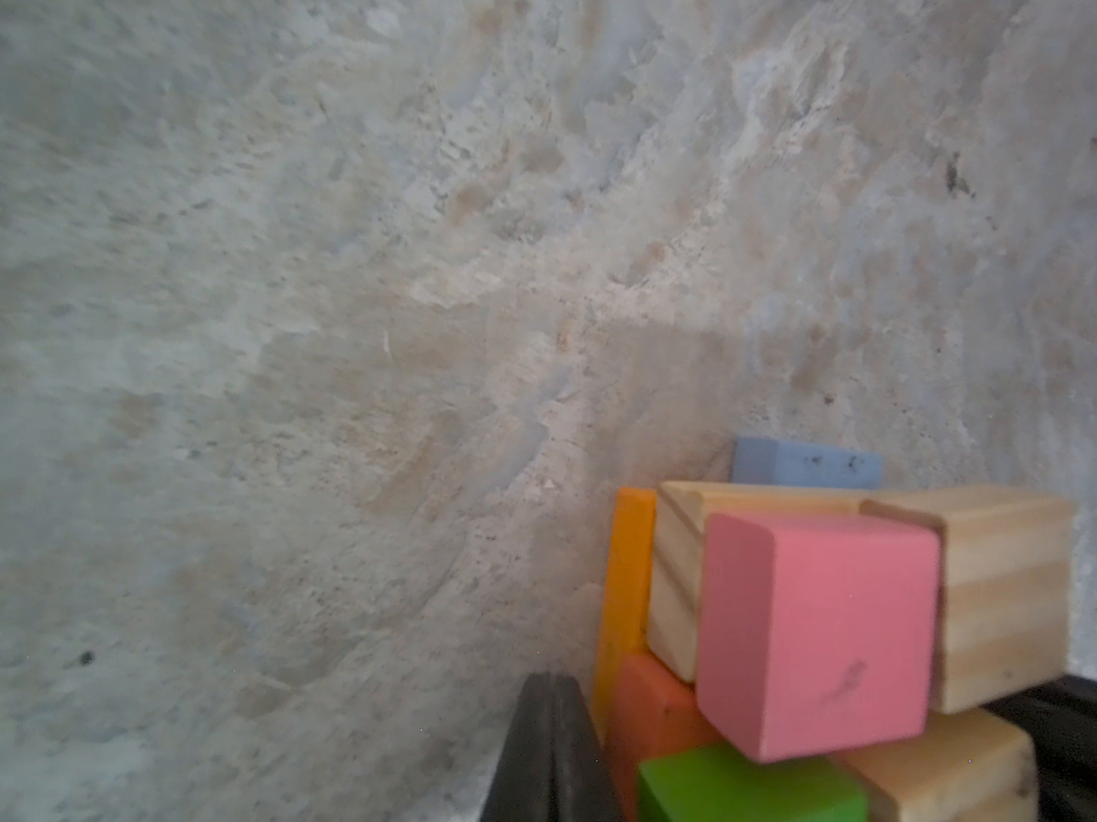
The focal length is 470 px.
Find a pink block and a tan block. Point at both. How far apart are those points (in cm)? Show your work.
Pink block: at (820, 589), depth ≈ 6.4 cm
Tan block: at (1003, 528), depth ≈ 7.5 cm
Gap across the image ≈ 3.6 cm
Depth gap = 7.5 − 6.4 = 1.1 cm
Distance = √(gap across the image² + depth gap²) = √(3.6² + 1.1²) = 3.8 cm
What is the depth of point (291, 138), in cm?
8.3
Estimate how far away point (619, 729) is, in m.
0.088
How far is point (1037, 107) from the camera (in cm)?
14.1
